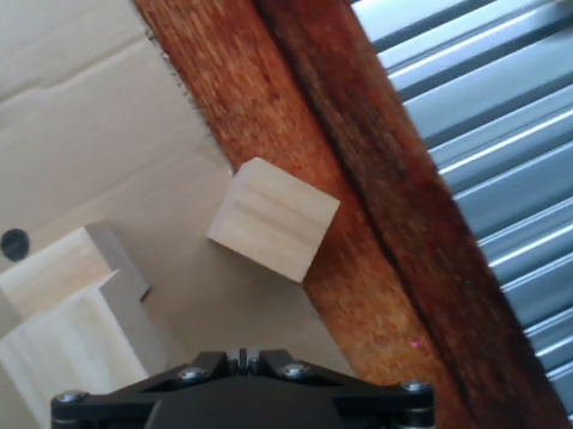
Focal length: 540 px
1. What's the distance to the surface at <184, 218> from the camera position?
A) 72 inches
B) 15 inches
C) 25 inches
D) 43 inches
B)
2. What's the distance to the surface at <376, 297> from the camera position?
A) 7 inches
B) 16 inches
B)
3. What's the distance to the surface at <275, 274> from the camera position?
A) 15 inches
B) 8 inches
A)
4. What's the distance to the surface at <119, 196> from the camera position?
A) 25 inches
B) 15 inches
C) 9 inches
B)
